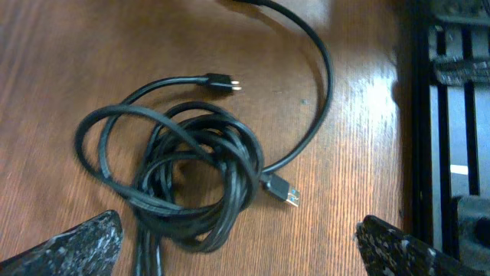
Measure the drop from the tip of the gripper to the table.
Roughly 3.8 inches
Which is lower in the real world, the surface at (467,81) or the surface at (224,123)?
The surface at (467,81)
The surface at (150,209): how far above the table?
Roughly 1.1 inches
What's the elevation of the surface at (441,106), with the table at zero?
Roughly 0.7 inches
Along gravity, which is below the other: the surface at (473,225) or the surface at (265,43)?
The surface at (265,43)
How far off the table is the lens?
Roughly 7.7 inches
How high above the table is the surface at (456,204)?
Roughly 0.9 inches
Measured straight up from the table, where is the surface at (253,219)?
Roughly 0.0 inches
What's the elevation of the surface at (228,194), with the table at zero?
Roughly 1.8 inches
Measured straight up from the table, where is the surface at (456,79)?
Roughly 1.0 inches
